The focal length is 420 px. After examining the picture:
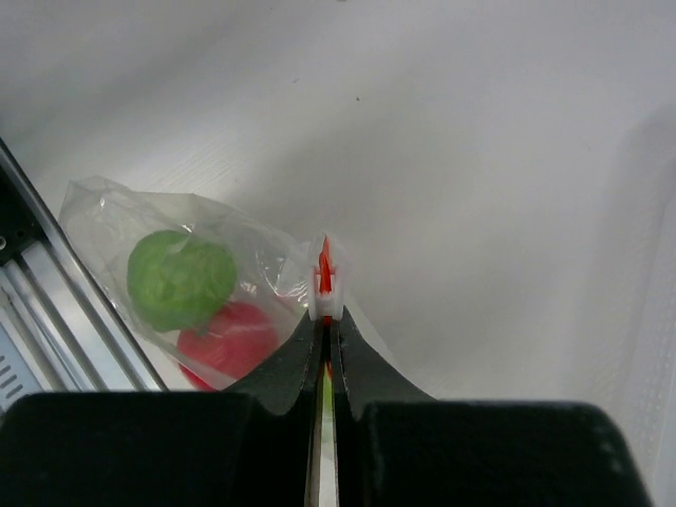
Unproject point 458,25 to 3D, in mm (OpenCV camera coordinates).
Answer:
(125, -238, 422)

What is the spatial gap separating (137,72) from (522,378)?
0.483 m

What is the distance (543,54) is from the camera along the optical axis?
41.5 cm

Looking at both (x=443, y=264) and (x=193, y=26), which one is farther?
(x=193, y=26)

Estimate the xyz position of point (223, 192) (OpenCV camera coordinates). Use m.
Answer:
(-0.112, -0.063, 0.404)

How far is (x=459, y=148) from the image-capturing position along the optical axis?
0.404 metres

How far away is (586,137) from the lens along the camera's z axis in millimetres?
402

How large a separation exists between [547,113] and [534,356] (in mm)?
237

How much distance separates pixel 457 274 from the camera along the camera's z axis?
38.7 centimetres

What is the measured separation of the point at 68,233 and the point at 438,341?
372 mm

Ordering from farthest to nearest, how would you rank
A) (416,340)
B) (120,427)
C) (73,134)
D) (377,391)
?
1. (73,134)
2. (416,340)
3. (377,391)
4. (120,427)

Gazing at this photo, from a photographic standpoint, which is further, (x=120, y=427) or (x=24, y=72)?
(x=24, y=72)

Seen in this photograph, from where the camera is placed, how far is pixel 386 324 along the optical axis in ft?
1.256

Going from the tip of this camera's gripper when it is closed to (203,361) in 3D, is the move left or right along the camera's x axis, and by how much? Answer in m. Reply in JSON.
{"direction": "left", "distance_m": 0.101}

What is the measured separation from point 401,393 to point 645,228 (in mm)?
423

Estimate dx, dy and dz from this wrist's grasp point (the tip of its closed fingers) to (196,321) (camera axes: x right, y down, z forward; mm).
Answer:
(-102, 28, 160)

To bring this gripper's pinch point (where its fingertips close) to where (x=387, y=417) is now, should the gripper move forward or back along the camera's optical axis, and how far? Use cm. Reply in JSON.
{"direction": "back", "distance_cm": 11.5}

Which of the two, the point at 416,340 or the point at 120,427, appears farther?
the point at 416,340

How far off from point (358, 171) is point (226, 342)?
0.201 m

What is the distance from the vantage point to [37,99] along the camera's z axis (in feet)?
1.387

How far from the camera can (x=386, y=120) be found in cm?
40.9

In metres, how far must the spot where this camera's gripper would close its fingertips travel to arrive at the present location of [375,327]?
0.241

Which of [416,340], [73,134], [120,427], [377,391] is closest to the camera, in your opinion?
[120,427]

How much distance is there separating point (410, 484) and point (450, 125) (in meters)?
0.418

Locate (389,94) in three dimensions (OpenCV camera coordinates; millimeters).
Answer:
(51, -163, 413)

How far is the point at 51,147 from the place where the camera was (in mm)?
415

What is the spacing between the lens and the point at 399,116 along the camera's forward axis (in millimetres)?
410
